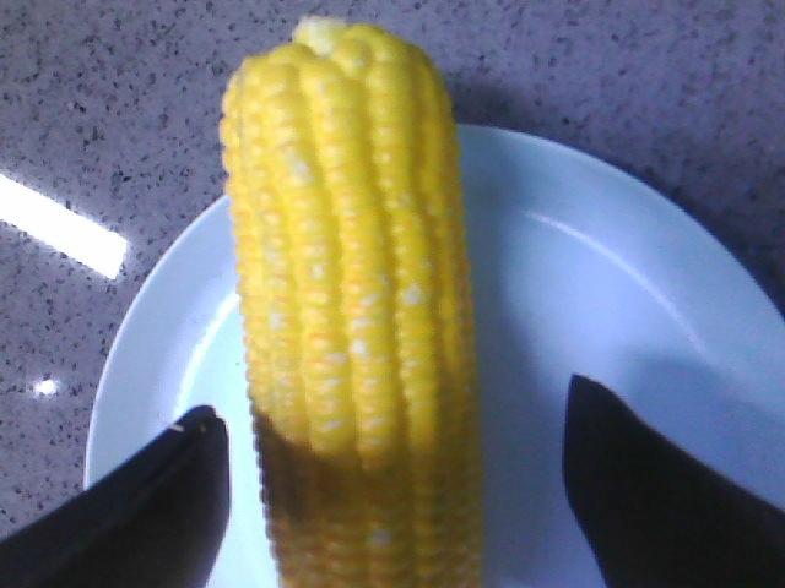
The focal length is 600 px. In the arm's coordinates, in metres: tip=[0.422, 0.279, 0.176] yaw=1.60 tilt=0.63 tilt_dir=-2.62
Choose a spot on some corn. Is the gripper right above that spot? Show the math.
Corn: at (339, 128)
Where the gripper would land: (404, 445)
Offset right in the picture: about -0.004 m
Offset up in the picture: about 0.057 m
Picture right, in the arm's axes = (cos(yaw), sin(yaw)) = (cos(1.60), sin(1.60)) = (-0.029, 1.000)
Picture up, in the arm's axes = (-sin(yaw), cos(yaw)) = (-1.000, -0.029)
Move = offset right * picture right + offset up * picture up = -0.004 * (-0.029, 1.000) + 0.057 * (-1.000, -0.029) = (-0.057, -0.006) m
New position = tip + move = (0.422, 0.279) + (-0.057, -0.006) = (0.365, 0.273) m
Length of the move = sqrt((-0.057)^2 + (-0.006)^2) = 0.057 m
Lined up (within 0.02 m)? 0.057 >= 0.02, so no
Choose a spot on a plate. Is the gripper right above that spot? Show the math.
Plate: at (601, 282)
Where the gripper would land: (404, 445)
Offset right in the picture: about 0.038 m
Offset up in the picture: about 0.035 m
Picture right, in the arm's axes = (cos(yaw), sin(yaw)) = (cos(1.60), sin(1.60)) = (-0.029, 1.000)
Picture up, in the arm's axes = (-sin(yaw), cos(yaw)) = (-1.000, -0.029)
Move = offset right * picture right + offset up * picture up = 0.038 * (-0.029, 1.000) + 0.035 * (-1.000, -0.029) = (-0.036, 0.037) m
New position = tip + move = (0.422, 0.279) + (-0.036, 0.037) = (0.386, 0.316) m
Length of the move = sqrt((-0.036)^2 + 0.037^2) = 0.052 m
Lined up (within 0.02 m)? 0.052 >= 0.02, so no
